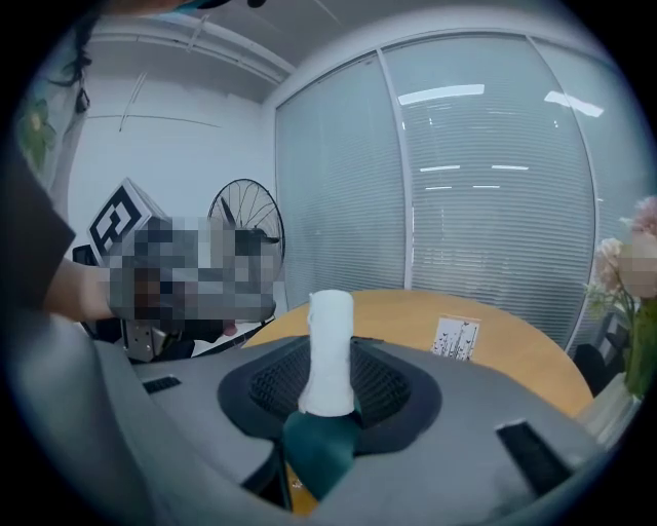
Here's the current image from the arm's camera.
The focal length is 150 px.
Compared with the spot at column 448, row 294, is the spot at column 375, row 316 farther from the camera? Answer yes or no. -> No
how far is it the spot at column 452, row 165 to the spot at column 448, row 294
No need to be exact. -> 0.65 m
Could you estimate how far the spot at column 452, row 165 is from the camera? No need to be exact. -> 0.57 m
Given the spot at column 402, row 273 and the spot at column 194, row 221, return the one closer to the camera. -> The spot at column 402, row 273
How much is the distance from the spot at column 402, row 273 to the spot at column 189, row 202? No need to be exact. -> 1.74 m
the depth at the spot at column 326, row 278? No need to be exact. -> 1.18 m
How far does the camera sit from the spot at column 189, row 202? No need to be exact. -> 1.04 m
